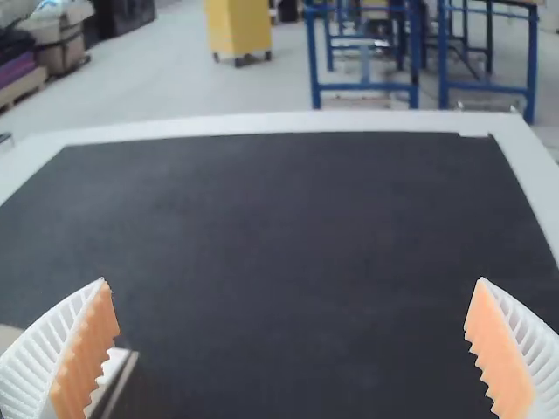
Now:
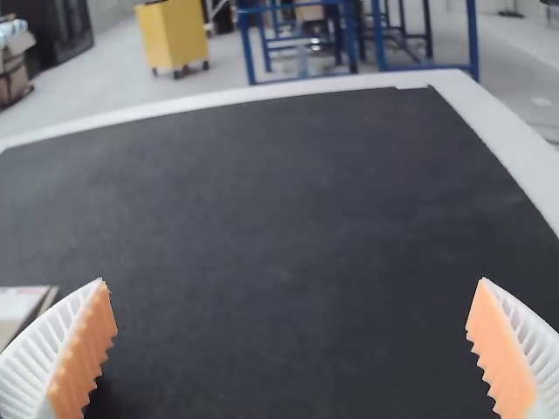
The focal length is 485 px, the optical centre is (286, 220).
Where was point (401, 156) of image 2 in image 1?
[455, 222]
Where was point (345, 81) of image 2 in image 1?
[408, 118]
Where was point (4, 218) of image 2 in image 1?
[59, 232]
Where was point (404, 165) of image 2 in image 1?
[457, 233]
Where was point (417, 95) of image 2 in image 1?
[479, 146]
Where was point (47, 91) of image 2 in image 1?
[103, 63]
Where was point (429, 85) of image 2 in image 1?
[490, 135]
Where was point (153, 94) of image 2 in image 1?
[212, 80]
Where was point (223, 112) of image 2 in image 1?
[286, 139]
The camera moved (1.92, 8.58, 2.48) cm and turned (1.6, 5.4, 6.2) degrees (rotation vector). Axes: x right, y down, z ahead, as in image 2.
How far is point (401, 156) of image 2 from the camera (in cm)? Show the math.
Same point in image 1: (455, 222)
Lens distortion: too large to triangulate
Estimated depth ~ 63.6 cm
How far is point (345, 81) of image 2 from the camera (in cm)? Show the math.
Same point in image 1: (408, 118)
Lens distortion: too large to triangulate
Estimated depth ~ 101.5 cm
